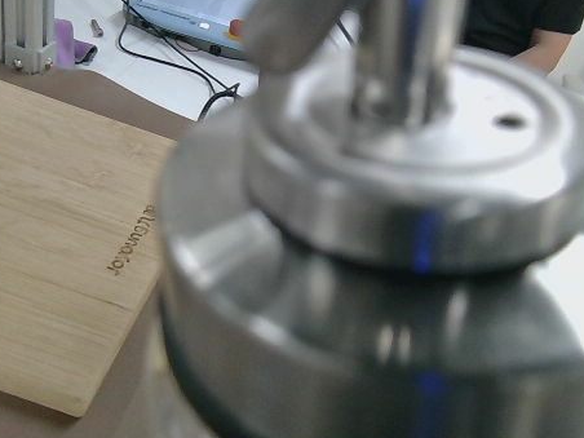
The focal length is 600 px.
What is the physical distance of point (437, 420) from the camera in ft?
0.51

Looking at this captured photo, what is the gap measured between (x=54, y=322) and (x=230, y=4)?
2.400 feet

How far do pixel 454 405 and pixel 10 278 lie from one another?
0.28 metres

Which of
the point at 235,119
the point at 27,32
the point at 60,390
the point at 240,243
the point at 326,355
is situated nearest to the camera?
the point at 326,355

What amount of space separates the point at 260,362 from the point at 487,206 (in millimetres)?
77

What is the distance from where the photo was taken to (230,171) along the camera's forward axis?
0.634ft

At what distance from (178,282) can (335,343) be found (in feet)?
0.15

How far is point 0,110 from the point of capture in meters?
0.46

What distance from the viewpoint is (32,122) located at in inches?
18.05

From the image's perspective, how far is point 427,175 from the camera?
0.574ft

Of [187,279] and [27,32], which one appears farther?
[27,32]

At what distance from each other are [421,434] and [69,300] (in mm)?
254

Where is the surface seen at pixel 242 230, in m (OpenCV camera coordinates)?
(-0.015, 0.003, 0.176)

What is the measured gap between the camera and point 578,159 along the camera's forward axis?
20.0 centimetres

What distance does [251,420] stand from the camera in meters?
0.16

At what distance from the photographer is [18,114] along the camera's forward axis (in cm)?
46.0

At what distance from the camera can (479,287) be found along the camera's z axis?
170 millimetres

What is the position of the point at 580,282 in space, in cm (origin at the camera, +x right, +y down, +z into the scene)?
(8.9, 2.0, 18.5)

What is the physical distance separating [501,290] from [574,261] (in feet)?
0.11

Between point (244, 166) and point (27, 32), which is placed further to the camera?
point (27, 32)

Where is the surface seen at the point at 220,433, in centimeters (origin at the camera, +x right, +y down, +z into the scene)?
(-2.0, 6.0, 16.9)

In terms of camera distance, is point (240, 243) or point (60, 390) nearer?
point (240, 243)

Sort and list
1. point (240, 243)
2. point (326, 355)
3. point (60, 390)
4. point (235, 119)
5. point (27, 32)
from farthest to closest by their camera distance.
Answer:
point (27, 32)
point (60, 390)
point (235, 119)
point (240, 243)
point (326, 355)
